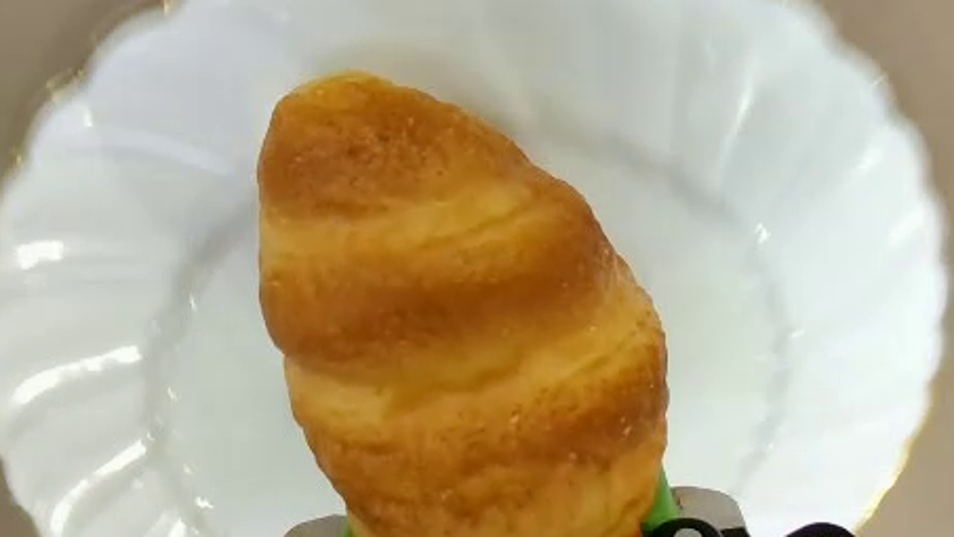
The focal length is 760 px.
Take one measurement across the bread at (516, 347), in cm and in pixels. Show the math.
Physical size ≈ 5.1 cm
Opposite edges: (313, 448), (639, 287)
Apparent size = √((639 - 313)² + (448 - 287)²) = 364 px
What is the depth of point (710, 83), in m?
0.125
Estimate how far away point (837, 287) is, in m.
0.149
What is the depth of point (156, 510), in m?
0.170
